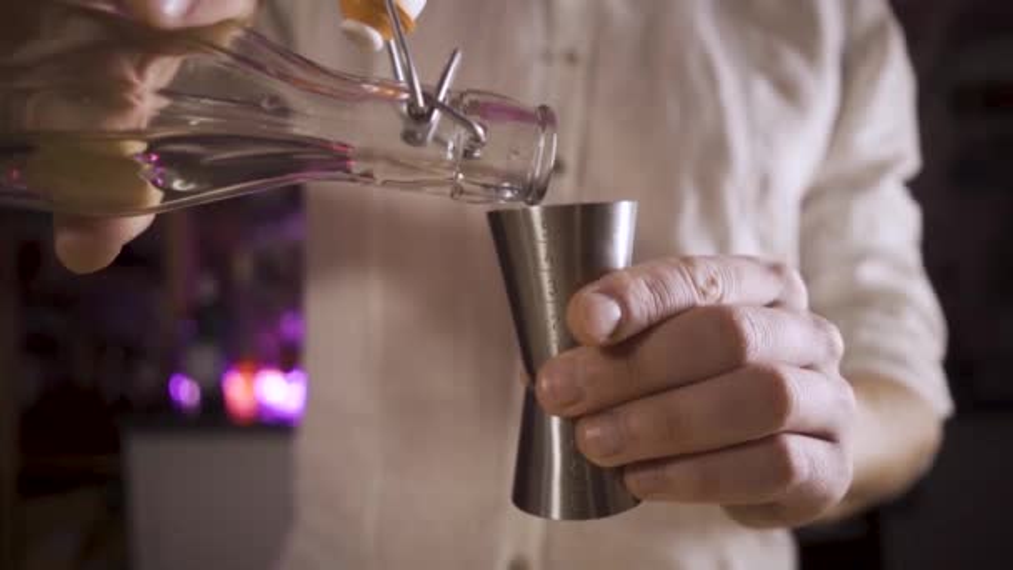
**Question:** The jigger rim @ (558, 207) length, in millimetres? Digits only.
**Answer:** 44

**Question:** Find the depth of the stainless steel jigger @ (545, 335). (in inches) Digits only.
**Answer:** 11.8

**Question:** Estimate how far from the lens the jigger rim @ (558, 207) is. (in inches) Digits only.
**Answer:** 11.1

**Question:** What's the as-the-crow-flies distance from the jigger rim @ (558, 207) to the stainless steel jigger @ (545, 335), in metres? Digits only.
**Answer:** 0.044

